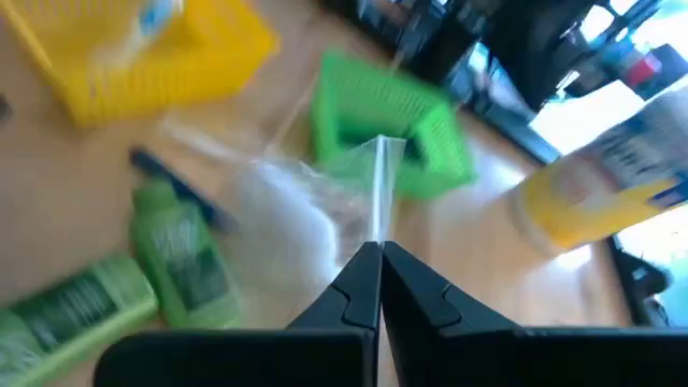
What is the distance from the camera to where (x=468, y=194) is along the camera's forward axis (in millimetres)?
402

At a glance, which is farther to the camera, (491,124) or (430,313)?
(491,124)

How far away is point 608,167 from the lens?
34.9 cm

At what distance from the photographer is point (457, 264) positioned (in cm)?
32.8

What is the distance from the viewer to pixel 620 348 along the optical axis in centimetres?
3.5

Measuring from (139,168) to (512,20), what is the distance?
0.293 metres

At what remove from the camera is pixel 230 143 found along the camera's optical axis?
0.885 feet

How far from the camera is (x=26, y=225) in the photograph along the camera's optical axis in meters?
0.176

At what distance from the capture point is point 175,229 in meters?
0.188

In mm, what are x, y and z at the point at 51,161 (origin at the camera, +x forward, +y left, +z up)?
(198, 172, 18)

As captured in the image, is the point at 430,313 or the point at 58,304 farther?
the point at 58,304

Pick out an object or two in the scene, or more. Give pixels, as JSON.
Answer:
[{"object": "clear plastic packet", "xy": [307, 198]}]

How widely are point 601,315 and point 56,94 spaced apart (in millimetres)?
556

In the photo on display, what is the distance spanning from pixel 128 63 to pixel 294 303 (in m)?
0.174

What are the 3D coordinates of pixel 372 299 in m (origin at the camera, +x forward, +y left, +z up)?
(0.068, -0.004, -0.021)

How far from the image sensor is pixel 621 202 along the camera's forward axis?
1.148 feet

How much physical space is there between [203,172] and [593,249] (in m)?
0.517

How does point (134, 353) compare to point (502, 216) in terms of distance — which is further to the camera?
point (502, 216)
